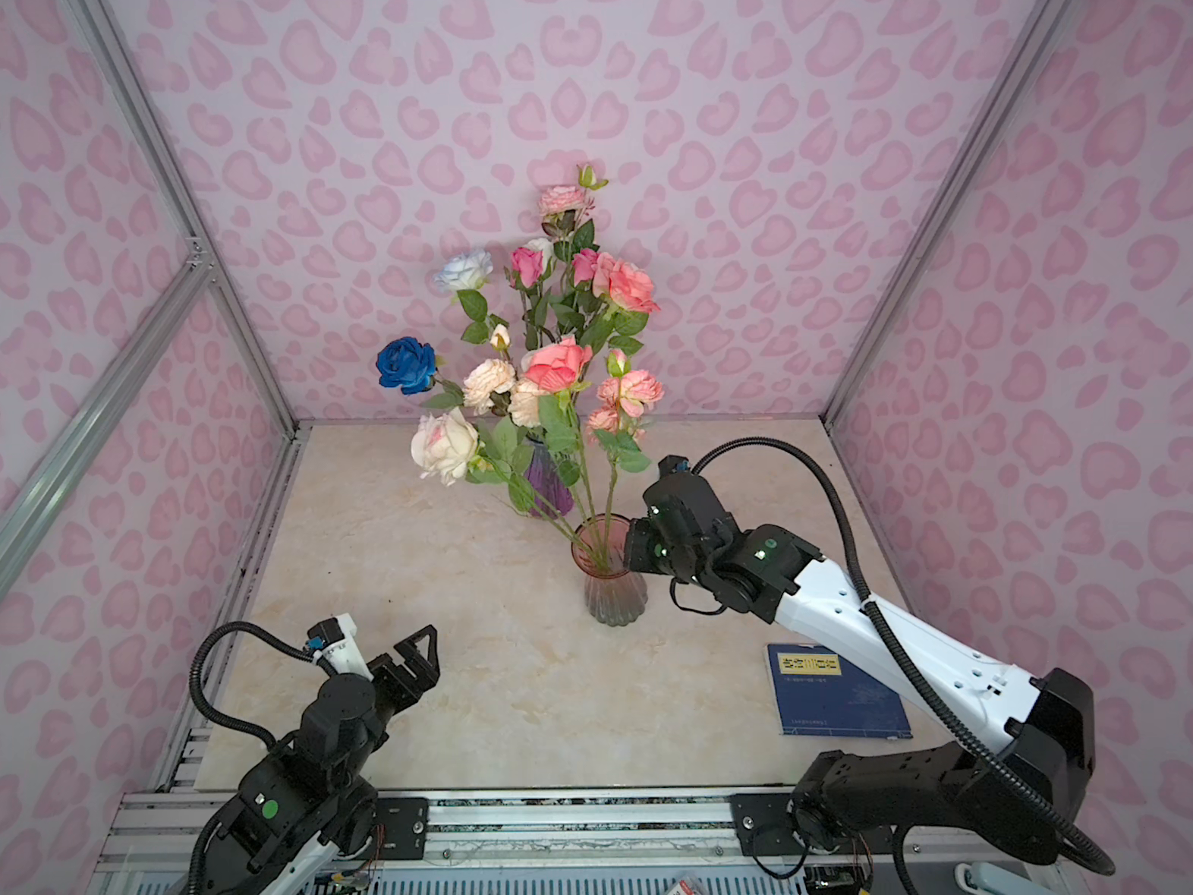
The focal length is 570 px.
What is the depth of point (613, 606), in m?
0.86
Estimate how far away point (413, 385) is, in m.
0.73
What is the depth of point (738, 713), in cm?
84.7
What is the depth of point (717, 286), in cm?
102.9
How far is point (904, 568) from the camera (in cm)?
104.5
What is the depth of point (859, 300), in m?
1.05
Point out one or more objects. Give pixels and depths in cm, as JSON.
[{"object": "hot pink rose", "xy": [583, 263], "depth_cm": 82.8}]
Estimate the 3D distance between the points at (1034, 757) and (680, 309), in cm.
84.8
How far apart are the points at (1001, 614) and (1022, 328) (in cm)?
41.4
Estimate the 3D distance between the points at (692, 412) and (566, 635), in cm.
60.0
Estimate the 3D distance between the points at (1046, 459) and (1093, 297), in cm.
20.8
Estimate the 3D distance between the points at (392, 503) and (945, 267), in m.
1.04
